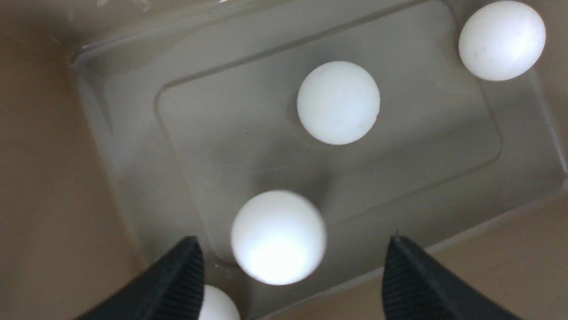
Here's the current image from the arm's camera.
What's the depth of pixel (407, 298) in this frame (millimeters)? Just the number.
99
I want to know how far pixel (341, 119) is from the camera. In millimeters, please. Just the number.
181
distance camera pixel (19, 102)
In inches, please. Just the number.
6.1
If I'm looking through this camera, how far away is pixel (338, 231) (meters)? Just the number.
0.215
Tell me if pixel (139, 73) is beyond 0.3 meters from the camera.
no
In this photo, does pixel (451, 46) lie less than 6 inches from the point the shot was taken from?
no
